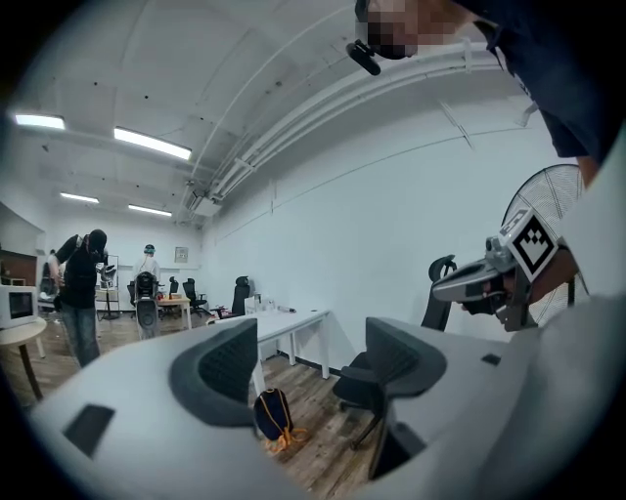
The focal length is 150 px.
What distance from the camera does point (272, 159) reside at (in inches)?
94.00

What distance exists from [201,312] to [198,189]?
12.270 feet

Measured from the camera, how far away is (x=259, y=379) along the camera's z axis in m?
0.78

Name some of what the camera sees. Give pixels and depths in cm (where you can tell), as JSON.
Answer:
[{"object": "backpack", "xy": [274, 413]}, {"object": "table", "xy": [285, 321], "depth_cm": 107.8}]

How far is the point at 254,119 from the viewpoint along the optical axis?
74.10 inches

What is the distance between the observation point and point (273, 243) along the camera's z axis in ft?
6.79

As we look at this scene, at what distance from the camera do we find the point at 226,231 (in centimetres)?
319.2

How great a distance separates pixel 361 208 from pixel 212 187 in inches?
123.12

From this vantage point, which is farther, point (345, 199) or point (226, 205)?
point (226, 205)

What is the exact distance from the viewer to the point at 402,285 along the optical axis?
1.07 m

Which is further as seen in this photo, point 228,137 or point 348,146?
point 228,137

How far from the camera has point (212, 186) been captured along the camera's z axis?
2.67 metres

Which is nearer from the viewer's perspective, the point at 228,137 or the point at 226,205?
the point at 228,137

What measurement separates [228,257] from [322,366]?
2828 mm

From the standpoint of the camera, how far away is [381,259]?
119.4 centimetres

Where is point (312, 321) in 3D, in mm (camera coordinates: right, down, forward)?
(-31, 657, 1228)

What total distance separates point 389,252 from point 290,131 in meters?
1.69

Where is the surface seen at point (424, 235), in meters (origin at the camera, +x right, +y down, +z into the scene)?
(0.854, -0.096, 1.003)
